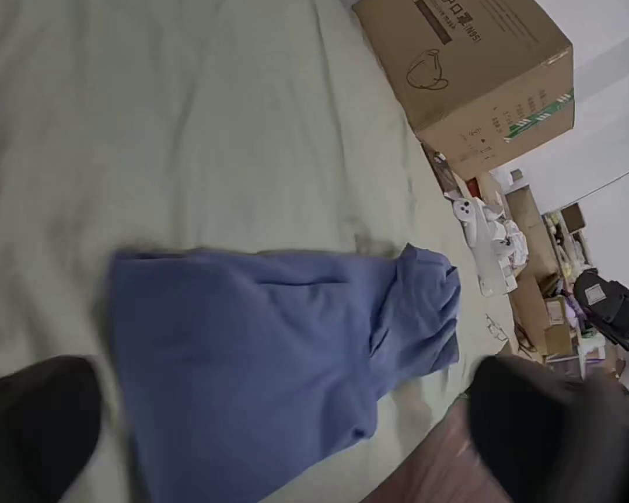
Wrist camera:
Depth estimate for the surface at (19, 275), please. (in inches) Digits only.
4.9

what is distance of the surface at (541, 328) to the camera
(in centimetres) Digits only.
143.4

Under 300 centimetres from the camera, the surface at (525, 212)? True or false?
True

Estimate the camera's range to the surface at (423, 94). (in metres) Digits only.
0.803

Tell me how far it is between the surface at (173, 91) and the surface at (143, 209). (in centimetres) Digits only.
11.8

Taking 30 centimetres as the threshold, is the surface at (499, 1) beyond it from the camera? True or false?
True

